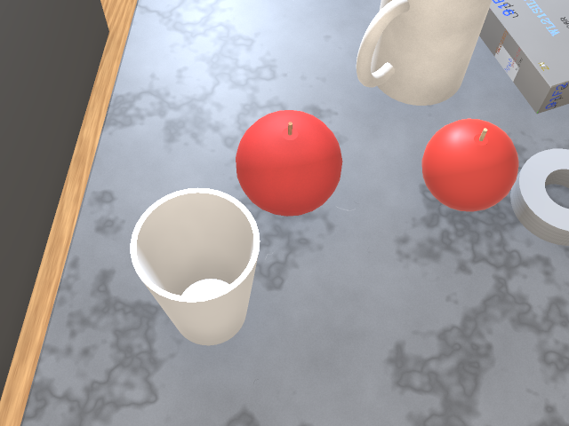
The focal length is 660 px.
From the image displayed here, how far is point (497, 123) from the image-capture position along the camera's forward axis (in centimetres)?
49.5

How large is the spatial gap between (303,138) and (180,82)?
0.488ft

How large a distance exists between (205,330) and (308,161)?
0.386ft

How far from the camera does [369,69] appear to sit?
450 mm

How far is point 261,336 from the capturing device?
0.408 metres

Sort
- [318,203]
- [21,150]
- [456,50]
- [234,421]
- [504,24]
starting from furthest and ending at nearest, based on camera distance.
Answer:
[21,150] > [504,24] > [456,50] > [318,203] > [234,421]

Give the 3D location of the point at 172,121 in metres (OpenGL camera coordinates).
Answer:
(-0.083, 0.068, -0.491)

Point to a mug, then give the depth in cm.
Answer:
[420, 48], 45.2 cm

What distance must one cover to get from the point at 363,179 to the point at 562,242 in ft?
0.455

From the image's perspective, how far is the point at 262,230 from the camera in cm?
44.6

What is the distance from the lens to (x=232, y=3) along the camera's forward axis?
1.818 ft

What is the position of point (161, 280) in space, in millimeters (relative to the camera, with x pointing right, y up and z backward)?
(-70, -39, -379)

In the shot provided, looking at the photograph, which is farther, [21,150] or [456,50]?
[21,150]

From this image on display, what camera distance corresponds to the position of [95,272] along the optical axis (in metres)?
0.428

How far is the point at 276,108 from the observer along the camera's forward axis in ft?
1.636

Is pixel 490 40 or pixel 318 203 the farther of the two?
pixel 490 40

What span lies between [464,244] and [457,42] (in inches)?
5.38

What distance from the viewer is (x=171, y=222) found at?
14.33 inches
